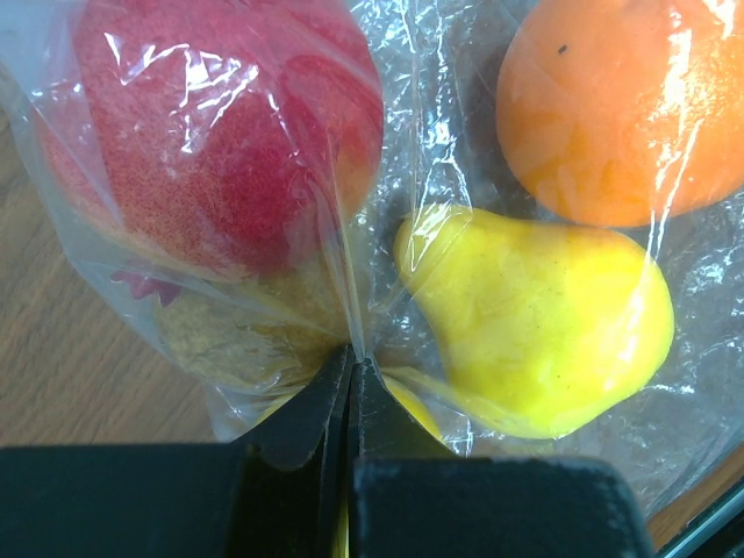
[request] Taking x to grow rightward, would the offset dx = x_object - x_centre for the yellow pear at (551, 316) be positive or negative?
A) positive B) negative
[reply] A
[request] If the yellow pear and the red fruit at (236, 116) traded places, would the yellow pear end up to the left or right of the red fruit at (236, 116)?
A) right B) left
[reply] B
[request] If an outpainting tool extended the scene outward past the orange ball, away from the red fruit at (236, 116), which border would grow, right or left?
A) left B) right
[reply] B
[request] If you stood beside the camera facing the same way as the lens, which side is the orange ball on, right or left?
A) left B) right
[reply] B
